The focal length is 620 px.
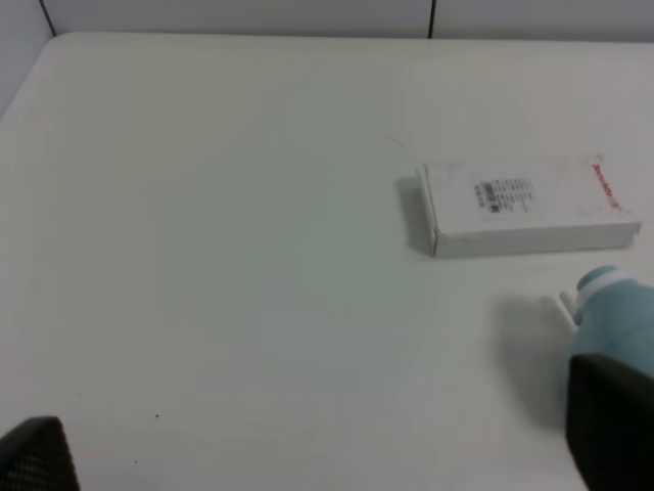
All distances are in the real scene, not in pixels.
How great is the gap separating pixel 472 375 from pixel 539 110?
0.974ft

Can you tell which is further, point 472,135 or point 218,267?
point 472,135

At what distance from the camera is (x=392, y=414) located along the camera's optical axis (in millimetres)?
371

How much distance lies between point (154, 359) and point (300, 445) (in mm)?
110

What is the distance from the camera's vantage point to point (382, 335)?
16.08 inches

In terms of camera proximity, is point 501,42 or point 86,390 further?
point 501,42

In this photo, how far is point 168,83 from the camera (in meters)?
0.595

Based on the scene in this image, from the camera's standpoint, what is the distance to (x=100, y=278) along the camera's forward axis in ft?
1.430

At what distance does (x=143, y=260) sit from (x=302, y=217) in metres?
0.122

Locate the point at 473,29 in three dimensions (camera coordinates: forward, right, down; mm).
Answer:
(664, 150, -234)

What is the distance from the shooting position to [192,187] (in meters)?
0.499

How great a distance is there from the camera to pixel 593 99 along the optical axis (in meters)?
0.588

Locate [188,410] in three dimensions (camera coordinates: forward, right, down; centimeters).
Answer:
(37.0, -8.6, 9.6)

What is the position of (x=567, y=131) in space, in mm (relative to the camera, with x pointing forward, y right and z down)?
(555, 209, -105)

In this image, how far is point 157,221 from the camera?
474 millimetres

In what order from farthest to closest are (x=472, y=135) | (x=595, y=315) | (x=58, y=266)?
1. (x=472, y=135)
2. (x=58, y=266)
3. (x=595, y=315)

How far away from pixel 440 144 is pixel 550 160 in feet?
0.311

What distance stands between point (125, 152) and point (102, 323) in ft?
0.574

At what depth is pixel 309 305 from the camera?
424 millimetres

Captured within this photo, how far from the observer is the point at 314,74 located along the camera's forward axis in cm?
61.0

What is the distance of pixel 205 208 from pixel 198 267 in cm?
6.1

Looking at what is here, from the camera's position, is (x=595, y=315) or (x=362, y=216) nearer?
(x=595, y=315)

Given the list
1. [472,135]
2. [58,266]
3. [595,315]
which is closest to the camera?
[595,315]
